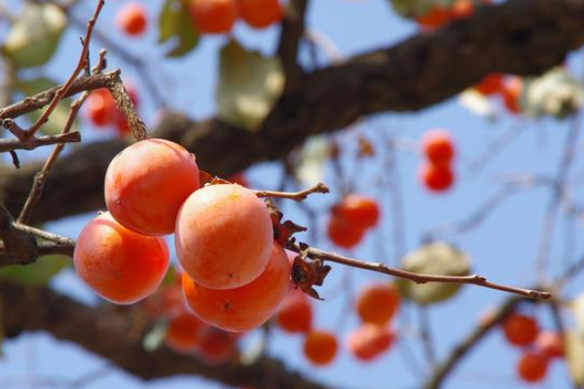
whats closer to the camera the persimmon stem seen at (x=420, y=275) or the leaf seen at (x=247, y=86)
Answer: the persimmon stem
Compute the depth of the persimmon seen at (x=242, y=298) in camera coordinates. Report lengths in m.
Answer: 0.771 m
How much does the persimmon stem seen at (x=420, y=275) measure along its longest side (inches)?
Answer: 5.7 in
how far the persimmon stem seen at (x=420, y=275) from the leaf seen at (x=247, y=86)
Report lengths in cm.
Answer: 93.3 cm
